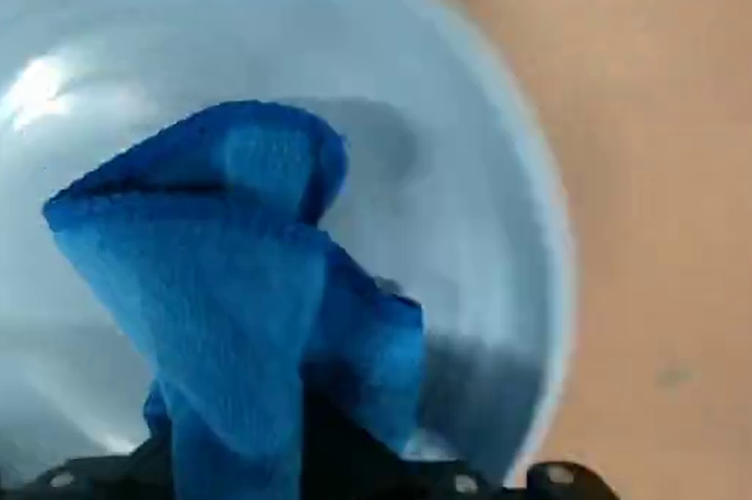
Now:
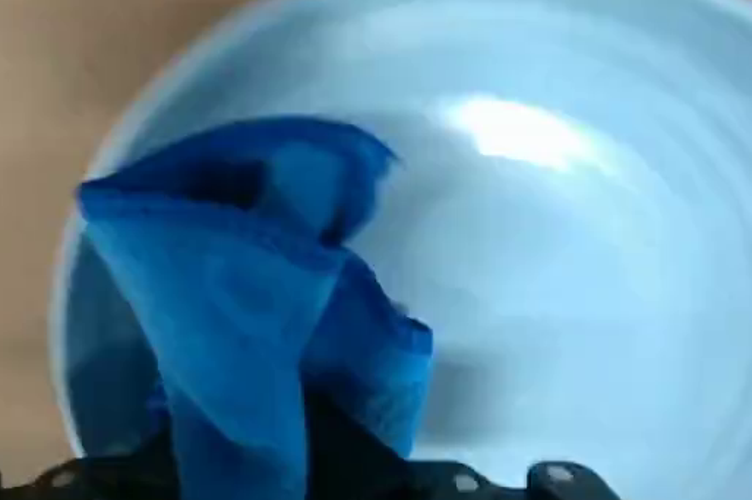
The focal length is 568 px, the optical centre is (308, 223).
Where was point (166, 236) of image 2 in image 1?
moved
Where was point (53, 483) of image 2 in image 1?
on the gripper
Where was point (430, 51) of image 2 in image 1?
out of view
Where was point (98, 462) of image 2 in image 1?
on the gripper
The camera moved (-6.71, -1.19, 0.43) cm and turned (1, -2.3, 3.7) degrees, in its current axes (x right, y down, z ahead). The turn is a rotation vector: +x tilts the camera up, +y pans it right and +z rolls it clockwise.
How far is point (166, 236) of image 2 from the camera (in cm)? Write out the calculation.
Same point in image 1: it moved, so can't triangulate
Depth by eye ≈ 10.3 cm
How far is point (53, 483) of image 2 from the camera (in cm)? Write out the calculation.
Same point in image 1: it moves with the camera, so can't triangulate
Depth by eye ≈ 9.7 cm
